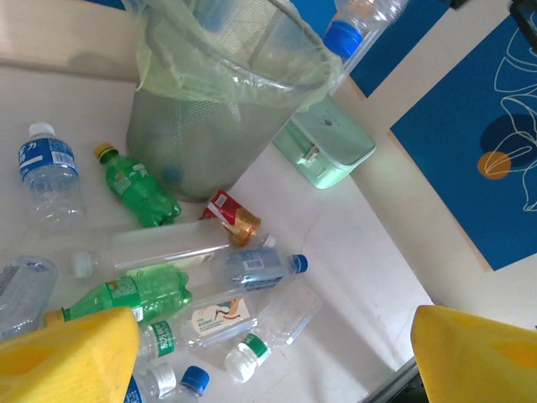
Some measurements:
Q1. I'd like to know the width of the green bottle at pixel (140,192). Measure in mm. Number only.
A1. 54

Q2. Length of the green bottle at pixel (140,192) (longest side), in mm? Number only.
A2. 161

